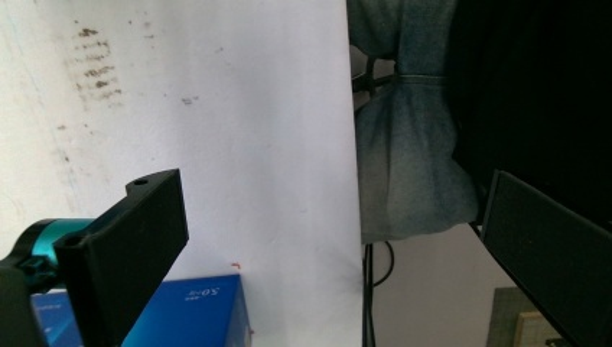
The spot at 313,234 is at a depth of 35.7 centimetres.
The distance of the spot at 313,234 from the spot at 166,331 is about 17.2 centimetres.
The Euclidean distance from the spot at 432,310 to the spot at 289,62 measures 125.8 centimetres.
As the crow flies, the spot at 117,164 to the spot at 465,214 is 42.5 centimetres.
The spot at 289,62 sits 30.5 centimetres from the camera.
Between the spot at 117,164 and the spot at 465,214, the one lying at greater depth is the spot at 465,214.
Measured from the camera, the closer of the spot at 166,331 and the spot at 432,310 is the spot at 166,331.
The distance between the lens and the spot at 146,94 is 30.4 centimetres.
